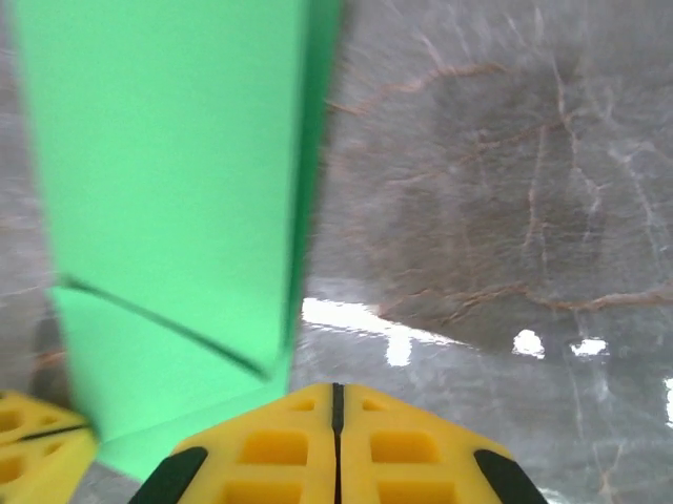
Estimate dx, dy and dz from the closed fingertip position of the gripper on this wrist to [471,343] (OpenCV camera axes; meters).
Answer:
(0.033, -0.011, 0.011)

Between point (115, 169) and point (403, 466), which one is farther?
point (115, 169)

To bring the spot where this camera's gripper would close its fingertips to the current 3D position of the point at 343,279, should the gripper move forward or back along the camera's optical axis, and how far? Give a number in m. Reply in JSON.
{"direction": "forward", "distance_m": 0.018}

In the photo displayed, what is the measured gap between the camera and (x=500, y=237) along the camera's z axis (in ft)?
0.310

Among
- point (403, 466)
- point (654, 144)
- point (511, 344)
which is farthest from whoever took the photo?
point (511, 344)

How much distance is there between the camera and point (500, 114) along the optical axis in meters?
0.087

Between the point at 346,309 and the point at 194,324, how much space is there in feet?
0.179

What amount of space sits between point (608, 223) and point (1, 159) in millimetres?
186

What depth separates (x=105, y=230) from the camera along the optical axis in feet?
0.444

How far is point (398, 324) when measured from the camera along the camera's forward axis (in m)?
0.110

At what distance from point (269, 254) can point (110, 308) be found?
0.071 meters

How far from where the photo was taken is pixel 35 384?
179 mm

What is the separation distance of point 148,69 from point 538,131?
10.1cm

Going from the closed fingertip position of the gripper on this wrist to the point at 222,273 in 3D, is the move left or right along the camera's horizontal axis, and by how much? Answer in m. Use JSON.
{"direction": "left", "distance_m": 0.036}

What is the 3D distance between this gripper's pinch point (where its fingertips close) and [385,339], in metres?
0.025

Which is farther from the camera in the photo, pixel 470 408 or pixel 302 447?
pixel 470 408

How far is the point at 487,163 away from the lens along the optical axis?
9.1cm

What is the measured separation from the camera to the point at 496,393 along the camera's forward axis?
107 mm

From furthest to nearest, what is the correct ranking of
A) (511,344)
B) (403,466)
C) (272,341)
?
(272,341), (511,344), (403,466)

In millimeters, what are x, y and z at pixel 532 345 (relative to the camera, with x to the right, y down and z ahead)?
(47, 24, 100)

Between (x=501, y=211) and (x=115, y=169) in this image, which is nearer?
(x=501, y=211)

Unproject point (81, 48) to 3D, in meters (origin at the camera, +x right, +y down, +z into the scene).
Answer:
(-0.075, -0.058, 0.117)

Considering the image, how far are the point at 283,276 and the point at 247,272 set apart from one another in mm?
12

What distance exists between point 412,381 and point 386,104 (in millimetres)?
74

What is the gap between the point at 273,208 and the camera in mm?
112

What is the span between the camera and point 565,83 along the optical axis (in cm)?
8.1

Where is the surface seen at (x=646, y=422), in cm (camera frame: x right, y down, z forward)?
(7.2, 4.1, 9.6)
